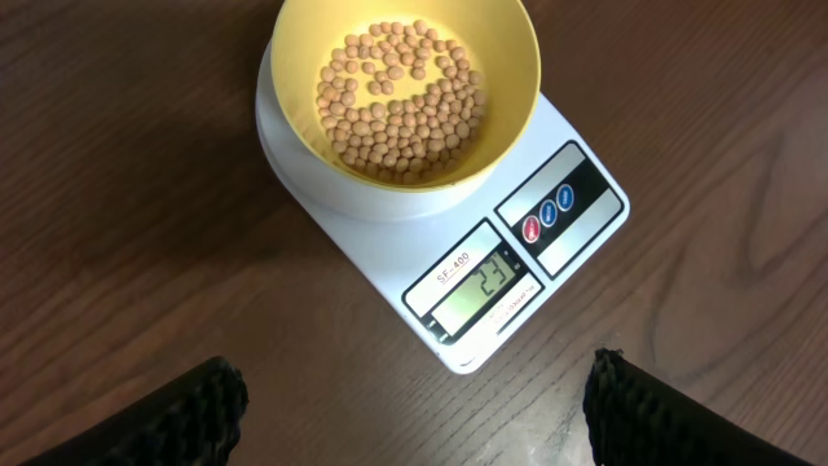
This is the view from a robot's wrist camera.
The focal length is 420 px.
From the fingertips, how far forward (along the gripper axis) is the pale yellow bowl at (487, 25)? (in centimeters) approx. 16.6 cm
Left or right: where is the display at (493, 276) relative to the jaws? right
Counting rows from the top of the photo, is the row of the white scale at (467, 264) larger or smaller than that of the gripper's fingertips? smaller
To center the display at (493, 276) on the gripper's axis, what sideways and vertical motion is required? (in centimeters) 4.5 cm to the right; 5.7 cm down
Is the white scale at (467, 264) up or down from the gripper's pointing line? down
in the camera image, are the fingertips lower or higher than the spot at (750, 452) higher
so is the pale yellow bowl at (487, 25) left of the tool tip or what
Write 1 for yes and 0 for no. 0
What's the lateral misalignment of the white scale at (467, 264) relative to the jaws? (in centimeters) 2.9 cm to the right
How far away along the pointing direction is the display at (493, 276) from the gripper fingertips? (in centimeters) approx. 13.7 cm
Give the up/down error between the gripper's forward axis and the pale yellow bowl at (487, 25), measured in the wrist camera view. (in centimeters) 7.4 cm up
